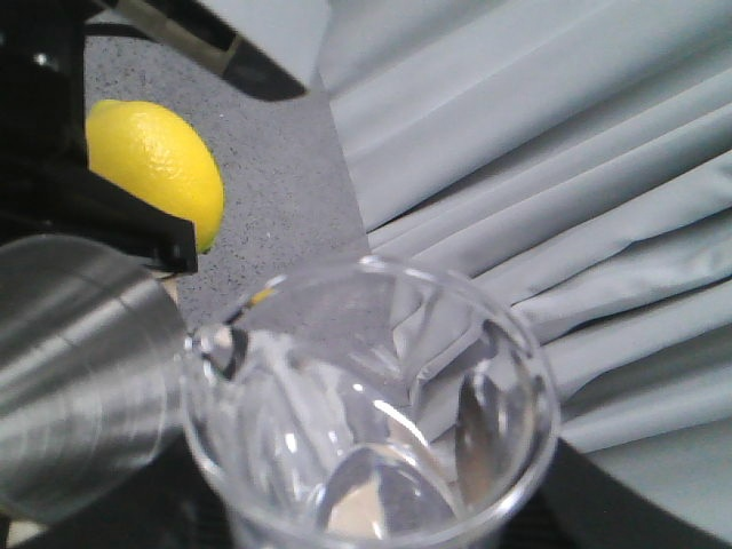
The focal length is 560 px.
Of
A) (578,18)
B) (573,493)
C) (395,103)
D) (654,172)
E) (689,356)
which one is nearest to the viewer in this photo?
(573,493)

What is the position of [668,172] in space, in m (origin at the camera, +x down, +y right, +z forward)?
(-0.081, 0.268, 0.507)

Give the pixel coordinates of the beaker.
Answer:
(372,400)

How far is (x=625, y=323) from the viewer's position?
49.1cm

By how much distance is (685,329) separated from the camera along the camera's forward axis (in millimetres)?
464

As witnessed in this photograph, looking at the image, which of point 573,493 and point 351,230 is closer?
point 573,493

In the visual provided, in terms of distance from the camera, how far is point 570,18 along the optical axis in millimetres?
609

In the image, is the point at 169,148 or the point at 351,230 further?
the point at 351,230

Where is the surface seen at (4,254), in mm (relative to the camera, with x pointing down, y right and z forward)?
(-1, -57, 88)

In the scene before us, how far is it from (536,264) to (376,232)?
198 mm

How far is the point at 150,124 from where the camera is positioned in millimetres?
276

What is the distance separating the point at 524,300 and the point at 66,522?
499mm

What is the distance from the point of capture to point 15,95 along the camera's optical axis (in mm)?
118

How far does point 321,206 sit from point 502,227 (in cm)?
18.6

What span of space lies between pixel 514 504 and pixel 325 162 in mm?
580

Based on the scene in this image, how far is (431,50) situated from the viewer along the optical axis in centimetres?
68.8

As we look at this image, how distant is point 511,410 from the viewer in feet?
0.315

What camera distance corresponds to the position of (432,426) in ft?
0.348
